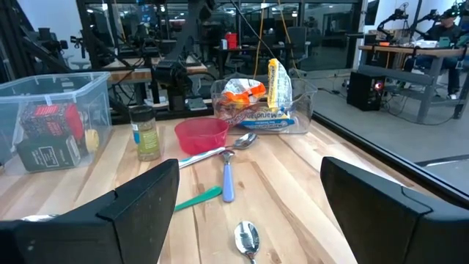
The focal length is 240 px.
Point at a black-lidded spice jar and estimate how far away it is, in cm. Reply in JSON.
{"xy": [142, 114], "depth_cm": 45.1}
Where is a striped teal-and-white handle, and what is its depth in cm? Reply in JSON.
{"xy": [185, 162], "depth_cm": 45.3}
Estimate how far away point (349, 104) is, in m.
3.484
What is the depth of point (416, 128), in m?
2.650
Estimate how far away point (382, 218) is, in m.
0.070
